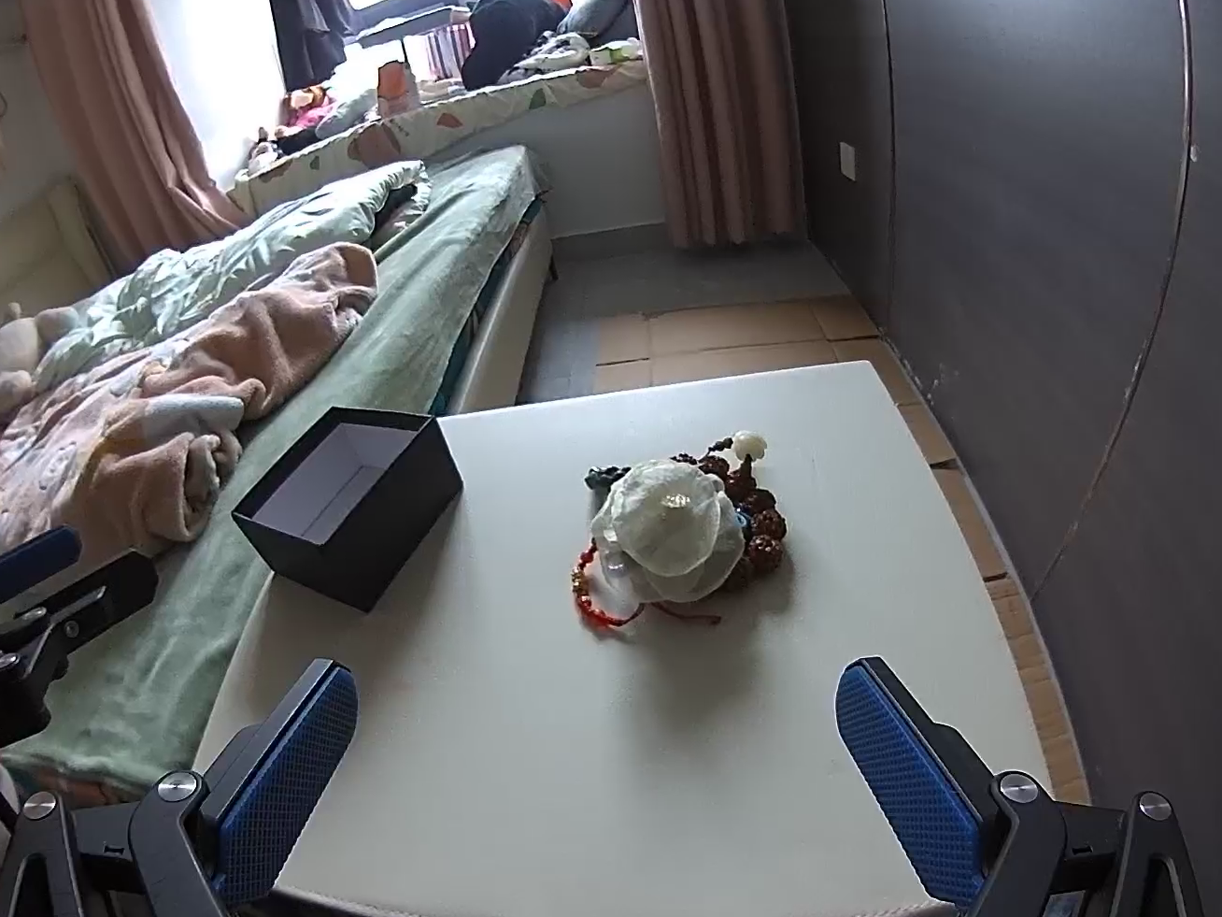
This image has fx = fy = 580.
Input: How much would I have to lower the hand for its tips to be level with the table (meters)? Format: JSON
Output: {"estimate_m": 0.124}
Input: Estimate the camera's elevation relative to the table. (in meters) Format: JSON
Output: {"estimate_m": 0.238}
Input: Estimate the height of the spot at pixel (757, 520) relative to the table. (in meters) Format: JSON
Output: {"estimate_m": 0.015}
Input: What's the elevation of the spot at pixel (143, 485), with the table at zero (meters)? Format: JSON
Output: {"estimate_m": 0.071}
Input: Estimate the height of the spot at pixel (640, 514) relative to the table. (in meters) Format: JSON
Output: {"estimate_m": 0.052}
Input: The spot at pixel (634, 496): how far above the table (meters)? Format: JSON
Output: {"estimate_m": 0.055}
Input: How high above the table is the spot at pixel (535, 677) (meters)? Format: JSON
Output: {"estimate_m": 0.000}
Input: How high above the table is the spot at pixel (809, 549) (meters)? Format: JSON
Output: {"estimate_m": 0.000}
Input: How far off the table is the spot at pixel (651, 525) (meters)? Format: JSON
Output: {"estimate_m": 0.048}
